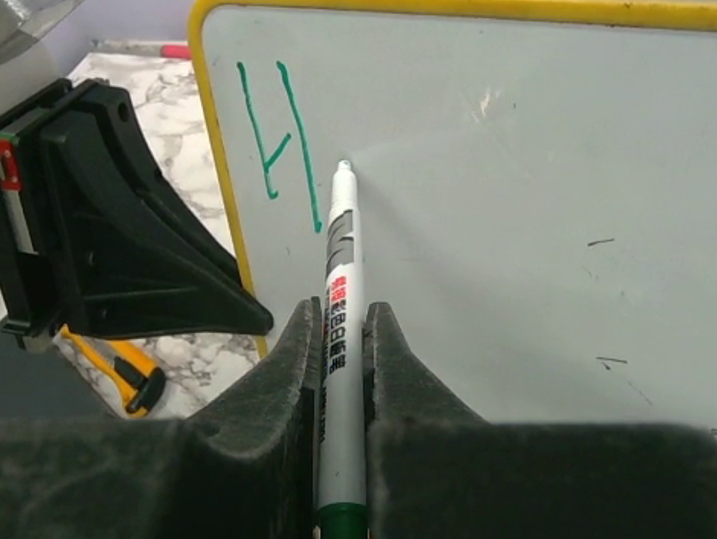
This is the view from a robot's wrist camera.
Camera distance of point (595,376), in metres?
0.222 m, roughly.

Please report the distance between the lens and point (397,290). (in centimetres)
Point (397,290) sits about 23.7 cm away.

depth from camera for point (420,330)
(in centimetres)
About 24.5 cm from the camera.

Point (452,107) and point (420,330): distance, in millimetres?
About 96 mm apart.

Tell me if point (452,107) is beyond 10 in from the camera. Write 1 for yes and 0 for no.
0

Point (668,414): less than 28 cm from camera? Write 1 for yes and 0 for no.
1

